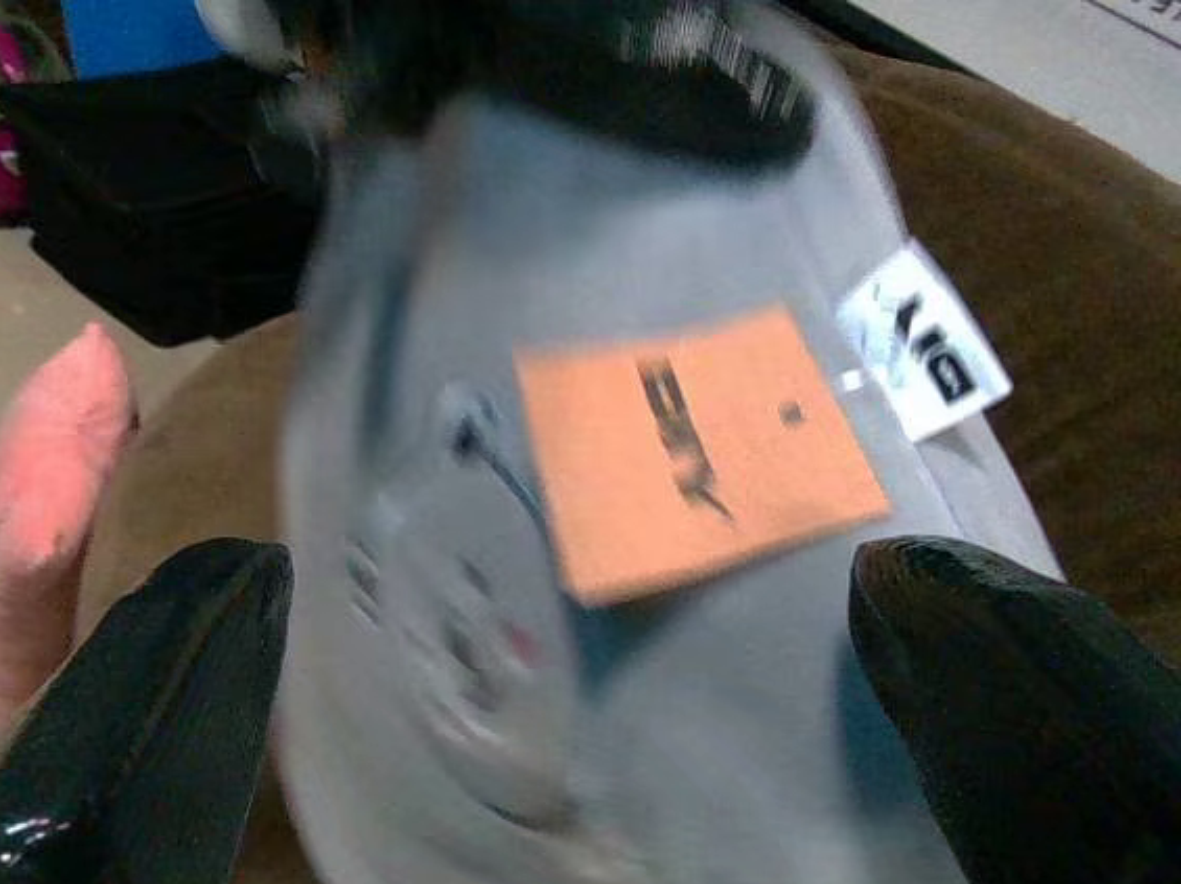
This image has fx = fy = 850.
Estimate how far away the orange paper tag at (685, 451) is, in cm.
13.2
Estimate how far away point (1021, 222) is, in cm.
57.2
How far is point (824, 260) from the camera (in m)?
0.153
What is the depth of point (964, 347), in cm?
12.9
